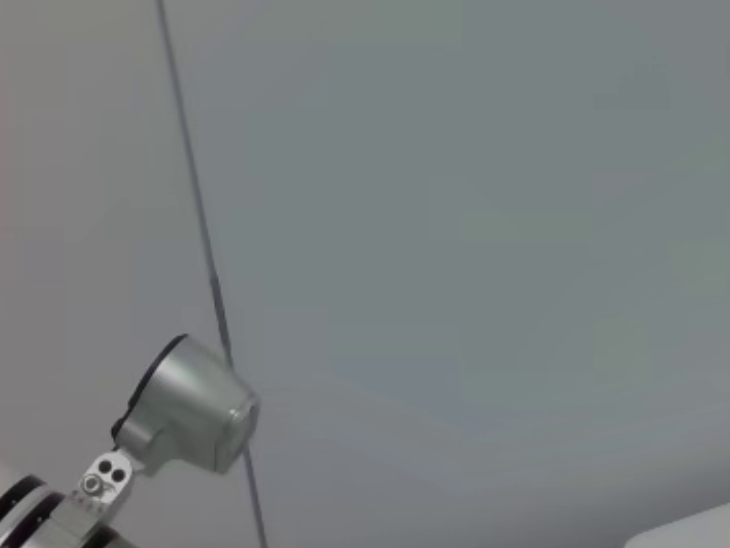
How far is the surface at (x=40, y=468) from me, looking through this camera?
A: 42 centimeters
B: 77 centimeters
B
Please compare the surface at (x=652, y=266) and the surface at (x=219, y=446) and say which is nearer to the camera.
A: the surface at (x=652, y=266)
B: the surface at (x=219, y=446)
B
Tell me the distance from the viewpoint to the surface at (x=658, y=285).
A: 86 centimeters
B: 526 centimeters
C: 157 centimeters
D: 287 centimeters
A
What's the distance from my viewpoint to the surface at (x=487, y=369)?
A: 51 centimeters
B: 83 centimeters
B
